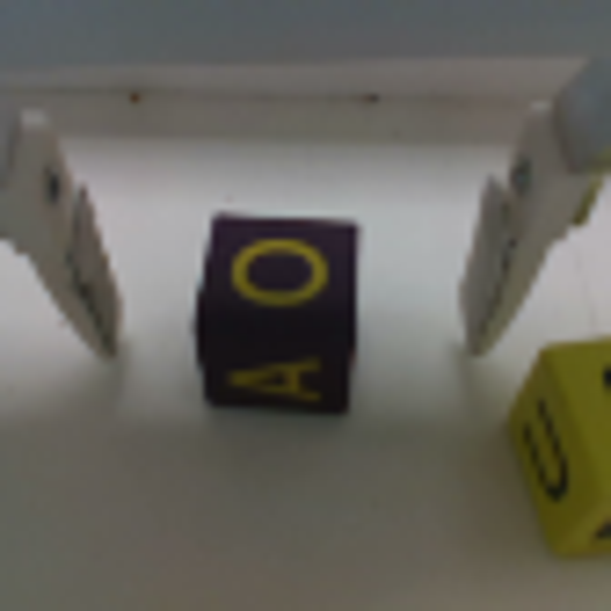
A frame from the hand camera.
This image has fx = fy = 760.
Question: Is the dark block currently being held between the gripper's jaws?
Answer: No

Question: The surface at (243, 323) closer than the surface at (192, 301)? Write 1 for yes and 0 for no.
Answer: 1

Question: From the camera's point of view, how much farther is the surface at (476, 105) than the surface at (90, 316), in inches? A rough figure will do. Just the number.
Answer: 3

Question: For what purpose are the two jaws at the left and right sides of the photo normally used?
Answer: Gripping objects

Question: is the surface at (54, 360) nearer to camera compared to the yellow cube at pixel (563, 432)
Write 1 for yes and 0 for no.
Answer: 0

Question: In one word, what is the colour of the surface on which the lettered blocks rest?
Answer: White

